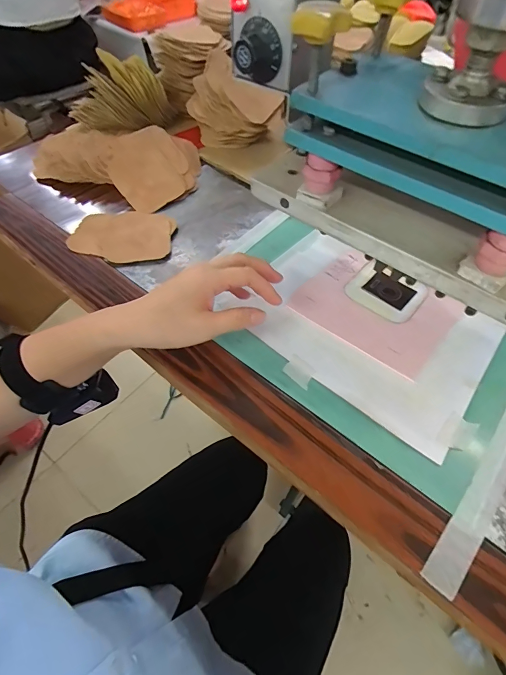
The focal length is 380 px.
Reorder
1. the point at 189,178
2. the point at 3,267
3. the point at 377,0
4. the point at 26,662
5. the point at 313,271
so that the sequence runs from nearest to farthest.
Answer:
the point at 26,662 < the point at 377,0 < the point at 313,271 < the point at 189,178 < the point at 3,267

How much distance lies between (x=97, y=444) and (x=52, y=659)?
924mm

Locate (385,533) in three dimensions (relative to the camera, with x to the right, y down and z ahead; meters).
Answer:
(0.102, 0.150, 0.290)

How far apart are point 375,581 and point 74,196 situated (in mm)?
1028

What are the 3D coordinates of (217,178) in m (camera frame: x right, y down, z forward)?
(-0.054, -0.238, 0.565)

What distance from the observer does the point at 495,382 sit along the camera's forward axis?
36.5 centimetres

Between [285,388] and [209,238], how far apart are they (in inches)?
9.11

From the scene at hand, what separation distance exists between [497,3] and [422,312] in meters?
0.260

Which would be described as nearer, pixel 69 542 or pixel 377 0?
pixel 377 0

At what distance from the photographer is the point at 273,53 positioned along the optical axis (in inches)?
13.41

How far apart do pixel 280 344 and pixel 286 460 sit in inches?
4.54

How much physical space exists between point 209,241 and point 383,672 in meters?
0.996

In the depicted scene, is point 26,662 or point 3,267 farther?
point 3,267

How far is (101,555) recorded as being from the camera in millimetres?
459

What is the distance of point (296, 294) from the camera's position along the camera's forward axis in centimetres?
42.8

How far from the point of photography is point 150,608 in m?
0.410

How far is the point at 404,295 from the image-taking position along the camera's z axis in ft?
1.415

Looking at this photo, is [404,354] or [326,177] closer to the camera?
[326,177]

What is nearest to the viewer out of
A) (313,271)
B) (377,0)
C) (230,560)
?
(377,0)

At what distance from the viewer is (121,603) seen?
15.96 inches

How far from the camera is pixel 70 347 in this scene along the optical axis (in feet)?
1.050

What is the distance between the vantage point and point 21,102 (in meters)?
1.220

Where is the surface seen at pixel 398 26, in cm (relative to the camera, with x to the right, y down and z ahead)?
(26.0, -55.3, 67.2)
